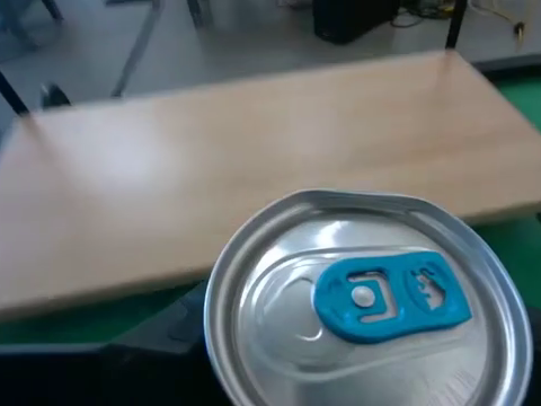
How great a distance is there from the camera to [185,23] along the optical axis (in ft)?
9.18

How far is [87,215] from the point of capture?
0.25 m

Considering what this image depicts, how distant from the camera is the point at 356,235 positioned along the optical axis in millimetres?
77

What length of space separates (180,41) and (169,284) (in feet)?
8.87

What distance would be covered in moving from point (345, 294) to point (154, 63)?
2604mm

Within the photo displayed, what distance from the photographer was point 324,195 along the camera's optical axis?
0.08 m

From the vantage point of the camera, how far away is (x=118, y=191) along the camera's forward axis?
0.849 ft

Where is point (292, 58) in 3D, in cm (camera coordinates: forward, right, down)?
(224.0, 13.8, -88.7)

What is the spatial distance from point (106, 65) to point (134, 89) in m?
0.41

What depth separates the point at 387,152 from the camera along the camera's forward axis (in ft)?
0.82

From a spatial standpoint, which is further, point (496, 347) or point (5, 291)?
point (5, 291)

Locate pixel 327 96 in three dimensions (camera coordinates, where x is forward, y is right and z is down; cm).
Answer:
(30.8, 4.9, -9.0)

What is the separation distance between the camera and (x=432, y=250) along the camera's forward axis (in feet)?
0.24

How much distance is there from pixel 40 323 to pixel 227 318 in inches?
9.09

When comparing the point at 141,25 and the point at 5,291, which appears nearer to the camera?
the point at 5,291

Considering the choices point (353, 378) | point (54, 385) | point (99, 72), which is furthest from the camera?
point (99, 72)

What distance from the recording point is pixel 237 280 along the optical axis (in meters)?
0.07

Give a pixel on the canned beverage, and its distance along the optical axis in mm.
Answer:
[366, 310], 65 mm
